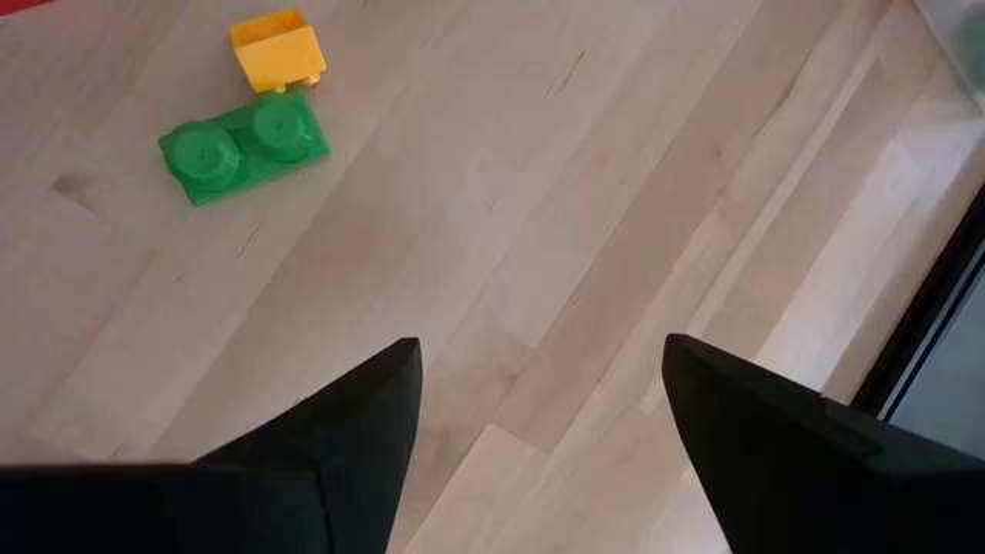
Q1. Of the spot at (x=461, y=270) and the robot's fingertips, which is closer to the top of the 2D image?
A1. the spot at (x=461, y=270)

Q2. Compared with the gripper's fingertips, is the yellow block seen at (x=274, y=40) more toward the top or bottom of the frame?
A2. top

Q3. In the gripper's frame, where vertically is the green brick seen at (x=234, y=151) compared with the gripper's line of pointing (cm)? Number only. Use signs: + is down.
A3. -3.2

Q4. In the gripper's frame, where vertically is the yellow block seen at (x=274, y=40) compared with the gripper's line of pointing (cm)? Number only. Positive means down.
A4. -7.4

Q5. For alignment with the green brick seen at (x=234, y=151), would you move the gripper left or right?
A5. left

